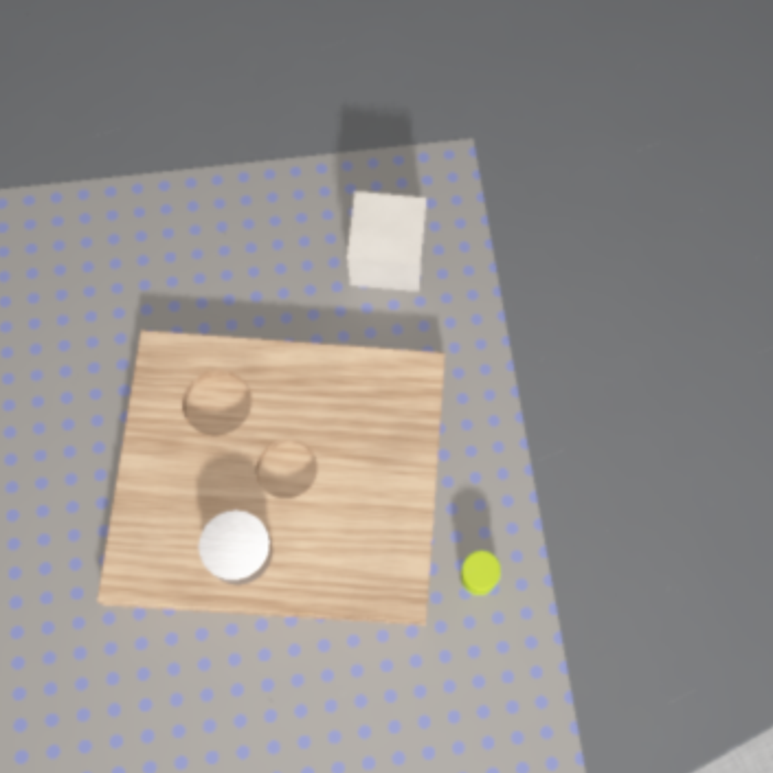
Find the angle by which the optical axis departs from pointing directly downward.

approximately 18 deg

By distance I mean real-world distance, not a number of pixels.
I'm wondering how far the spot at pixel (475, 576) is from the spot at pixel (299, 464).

approximately 5 inches

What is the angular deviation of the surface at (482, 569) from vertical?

approximately 90 deg

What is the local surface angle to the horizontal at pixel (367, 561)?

approximately 0 deg

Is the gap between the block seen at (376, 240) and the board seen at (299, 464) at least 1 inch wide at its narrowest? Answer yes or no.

yes

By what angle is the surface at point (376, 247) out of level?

approximately 2 deg

